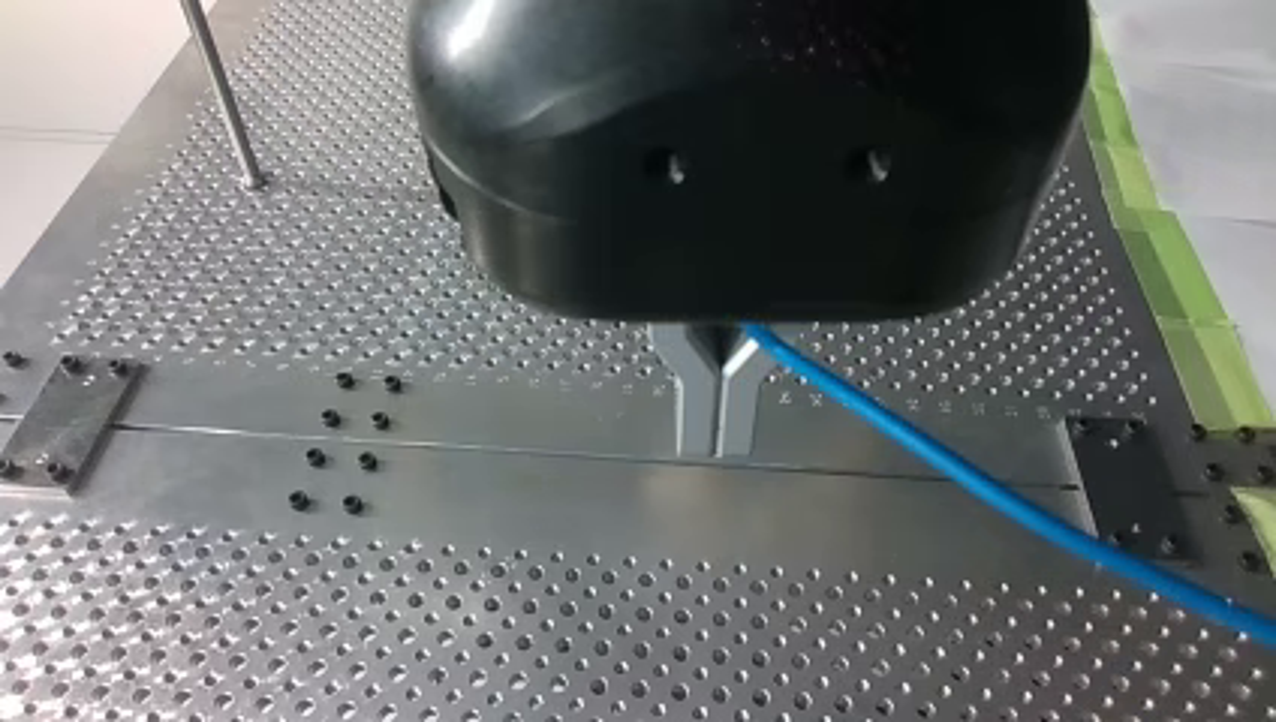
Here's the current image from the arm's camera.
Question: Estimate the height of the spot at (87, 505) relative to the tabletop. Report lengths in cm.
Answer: 0.0 cm

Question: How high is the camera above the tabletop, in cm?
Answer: 43.9 cm

